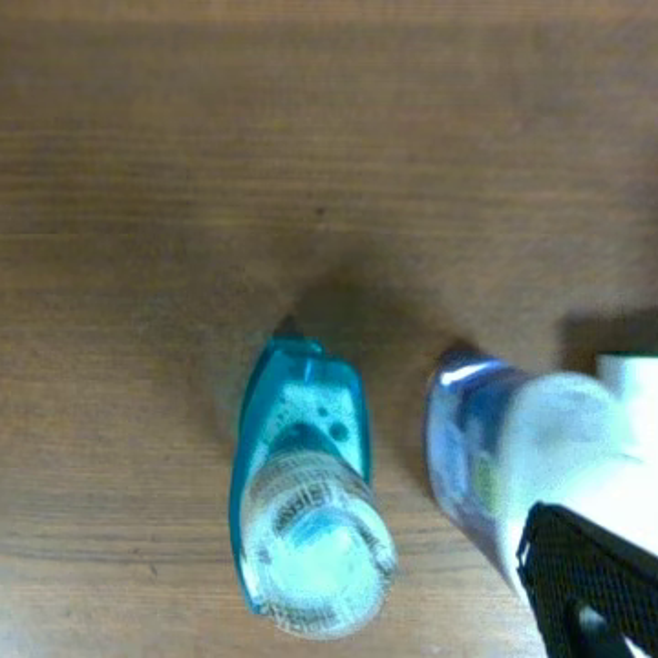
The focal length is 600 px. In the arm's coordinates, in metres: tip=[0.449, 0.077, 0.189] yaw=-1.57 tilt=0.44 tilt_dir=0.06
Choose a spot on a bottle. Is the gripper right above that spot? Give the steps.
Bottle: at (307, 530)
Going straight down, the gripper lands at: (256, 394)
Error right in the image ≈ 0.016 m
Error up in the image ≈ -0.023 m
Image right, in the arm's axes = (cos(yaw), sin(yaw)) = (cos(-1.57), sin(-1.57)) = (0.001, -1.000)
Image up, in the arm's axes = (-sin(yaw), cos(yaw)) = (1.000, 0.001)
Move = error right × image right + error up × image up = 0.016 × (0.001, -1.000) + (-0.023) × (1.000, 0.001) = (-0.023, -0.016) m
Goal = tip + move = (0.449, 0.077) + (-0.023, -0.016) = (0.426, 0.061) m
Distance to move = √((-0.023)² + (-0.016)²) = 0.028 m
Lined up (within 0.02 m)? 0.028 ≥ 0.02, so no
